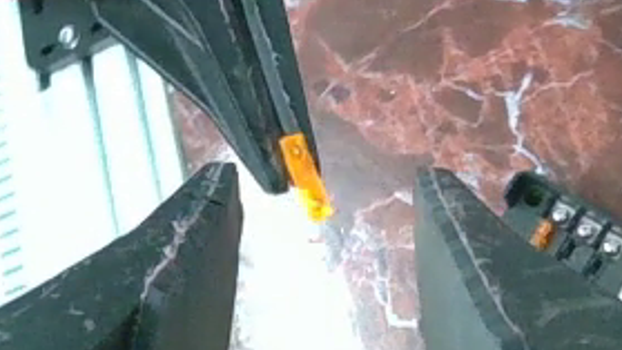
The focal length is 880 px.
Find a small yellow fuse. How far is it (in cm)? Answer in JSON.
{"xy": [304, 170], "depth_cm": 19.5}
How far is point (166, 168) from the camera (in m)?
0.47
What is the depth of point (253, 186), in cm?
45.2
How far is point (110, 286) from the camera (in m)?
0.09
